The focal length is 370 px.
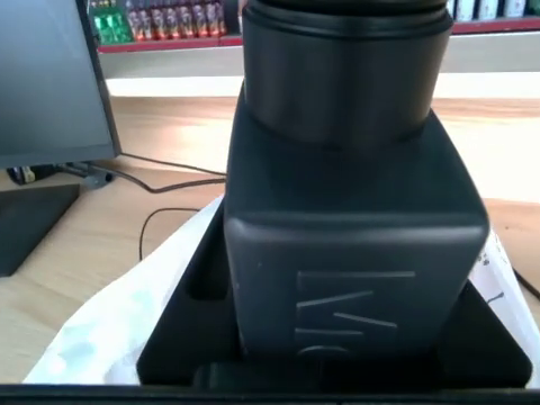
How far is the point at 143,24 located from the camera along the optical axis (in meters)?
1.378

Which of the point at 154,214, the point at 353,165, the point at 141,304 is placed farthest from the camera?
the point at 154,214

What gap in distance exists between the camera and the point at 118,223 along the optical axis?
1.535ft

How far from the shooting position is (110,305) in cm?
16.7

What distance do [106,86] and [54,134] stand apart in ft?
0.255

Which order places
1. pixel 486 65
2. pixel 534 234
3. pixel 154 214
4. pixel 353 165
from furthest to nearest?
pixel 154 214 → pixel 534 234 → pixel 486 65 → pixel 353 165

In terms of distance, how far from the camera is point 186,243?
18.9 centimetres

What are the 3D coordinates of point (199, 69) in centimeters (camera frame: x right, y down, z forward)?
(-6.8, -13.1, 36.4)

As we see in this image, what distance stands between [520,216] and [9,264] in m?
0.558

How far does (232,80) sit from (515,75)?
8.91 inches

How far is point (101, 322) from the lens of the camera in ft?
0.531

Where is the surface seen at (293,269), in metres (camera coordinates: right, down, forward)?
(0.004, 0.010, 0.055)

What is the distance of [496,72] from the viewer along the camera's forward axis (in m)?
0.260

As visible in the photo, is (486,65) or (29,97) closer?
(486,65)

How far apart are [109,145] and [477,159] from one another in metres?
0.388

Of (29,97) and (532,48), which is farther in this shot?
(29,97)

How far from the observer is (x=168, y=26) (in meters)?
1.409

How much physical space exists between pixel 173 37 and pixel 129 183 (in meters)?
1.102

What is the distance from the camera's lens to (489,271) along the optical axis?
0.196m

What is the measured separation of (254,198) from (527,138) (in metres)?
0.393

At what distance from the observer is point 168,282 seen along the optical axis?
0.175 meters

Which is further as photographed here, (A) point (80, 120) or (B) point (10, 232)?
(B) point (10, 232)

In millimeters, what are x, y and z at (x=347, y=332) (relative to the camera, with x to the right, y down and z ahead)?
(14, 23, 65)
